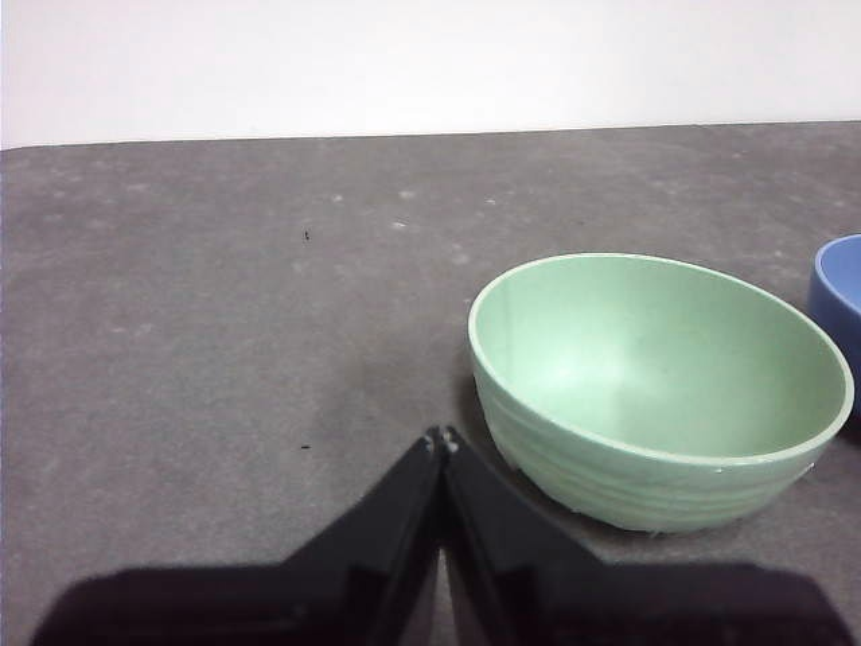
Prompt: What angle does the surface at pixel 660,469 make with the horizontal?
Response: About 80 degrees

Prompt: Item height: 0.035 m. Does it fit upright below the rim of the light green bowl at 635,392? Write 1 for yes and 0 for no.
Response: 1

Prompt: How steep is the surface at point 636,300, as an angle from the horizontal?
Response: About 71 degrees

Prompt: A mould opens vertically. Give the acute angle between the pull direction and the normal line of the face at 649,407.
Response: About 23 degrees

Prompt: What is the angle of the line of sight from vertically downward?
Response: About 57 degrees

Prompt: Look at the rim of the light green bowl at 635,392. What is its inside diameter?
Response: About 0.144 m

